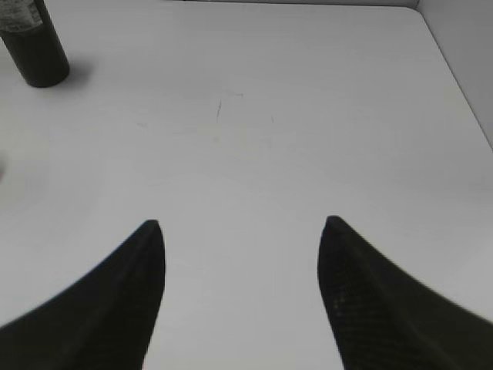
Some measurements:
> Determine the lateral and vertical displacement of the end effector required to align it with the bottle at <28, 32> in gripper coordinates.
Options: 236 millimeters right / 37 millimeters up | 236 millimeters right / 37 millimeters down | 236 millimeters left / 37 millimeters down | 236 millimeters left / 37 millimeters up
236 millimeters left / 37 millimeters up
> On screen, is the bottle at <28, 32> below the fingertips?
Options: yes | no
no
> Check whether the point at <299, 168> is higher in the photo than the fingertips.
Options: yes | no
yes
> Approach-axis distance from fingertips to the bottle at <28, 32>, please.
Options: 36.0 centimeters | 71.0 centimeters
36.0 centimeters
